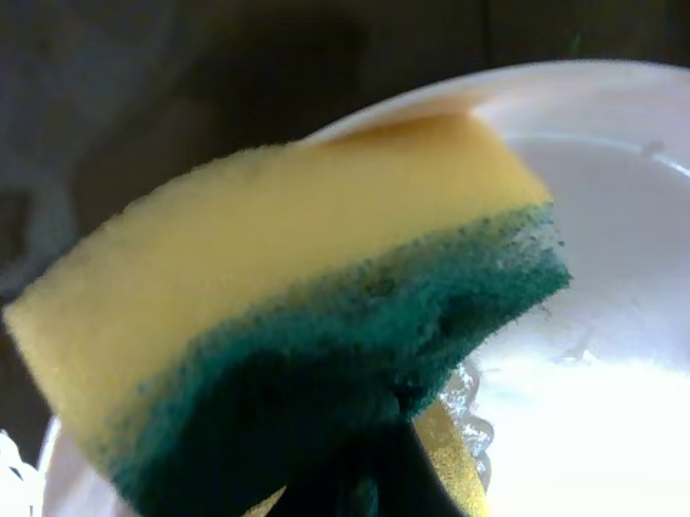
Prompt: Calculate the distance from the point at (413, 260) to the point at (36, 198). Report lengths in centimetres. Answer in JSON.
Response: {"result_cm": 7.0}

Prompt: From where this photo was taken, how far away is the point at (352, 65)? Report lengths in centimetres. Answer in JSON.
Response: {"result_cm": 8.5}

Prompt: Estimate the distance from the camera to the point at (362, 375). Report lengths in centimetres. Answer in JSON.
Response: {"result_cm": 9.1}

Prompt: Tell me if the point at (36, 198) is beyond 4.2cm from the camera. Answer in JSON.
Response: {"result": true}

